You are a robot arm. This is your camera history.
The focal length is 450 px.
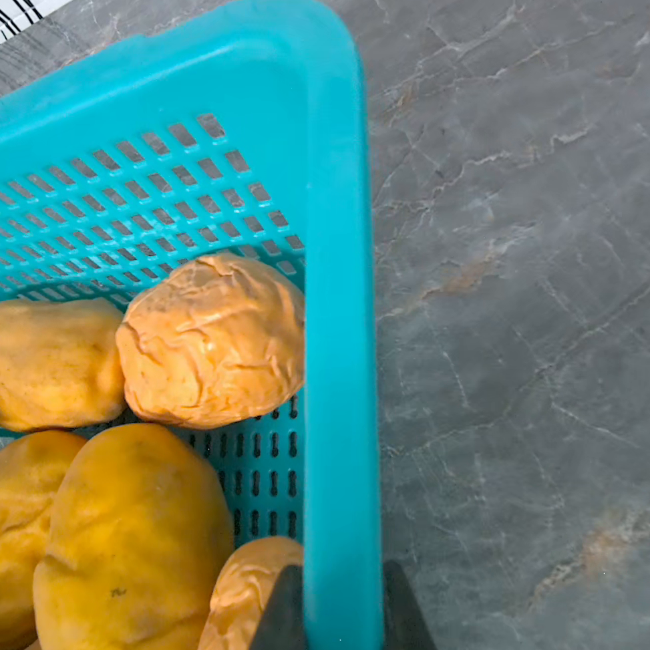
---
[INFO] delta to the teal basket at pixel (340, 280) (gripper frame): Left by 0.00 m; up by 0.06 m; forward by 0.02 m
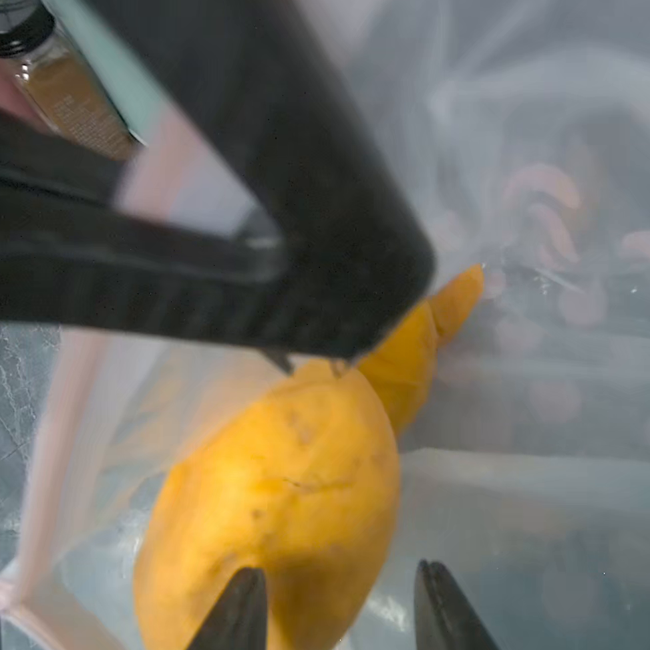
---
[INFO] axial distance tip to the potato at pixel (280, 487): 0.01 m
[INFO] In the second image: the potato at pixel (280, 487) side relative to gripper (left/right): Left
